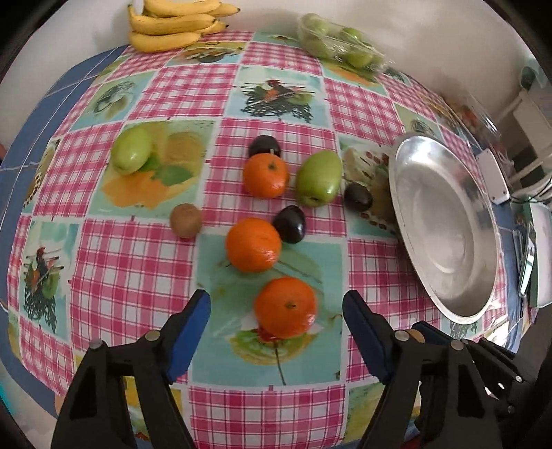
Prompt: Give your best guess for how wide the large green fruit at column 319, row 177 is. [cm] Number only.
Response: 3.4

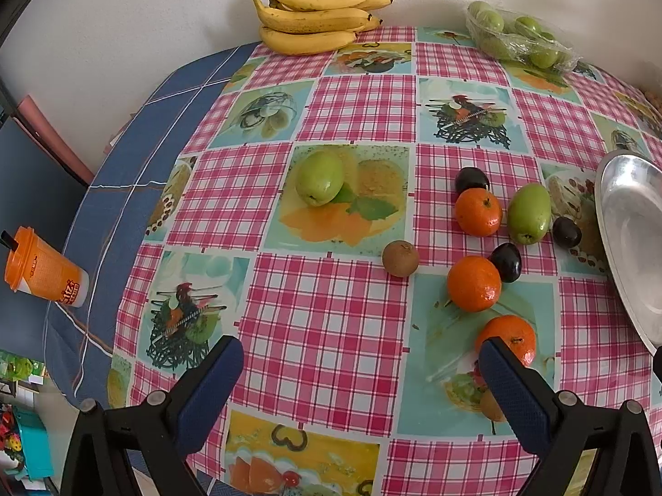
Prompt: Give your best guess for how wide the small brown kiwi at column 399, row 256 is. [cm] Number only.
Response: 2.5

